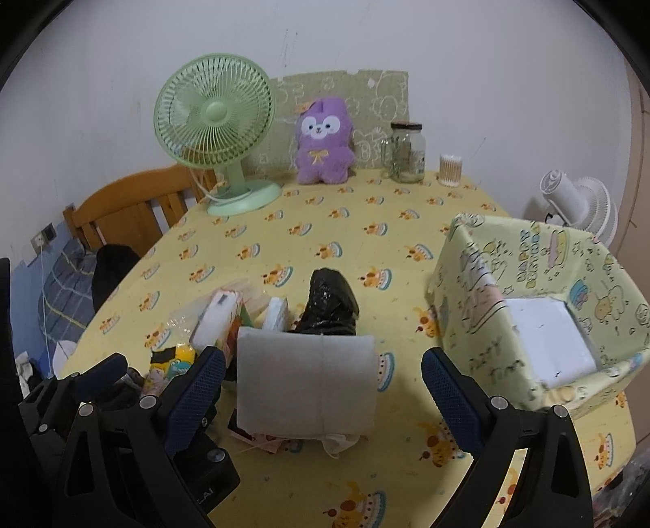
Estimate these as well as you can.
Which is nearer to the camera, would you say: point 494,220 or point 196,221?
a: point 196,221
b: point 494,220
b
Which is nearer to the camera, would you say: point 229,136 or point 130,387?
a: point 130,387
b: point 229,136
a
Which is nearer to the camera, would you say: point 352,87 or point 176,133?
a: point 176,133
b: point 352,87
a
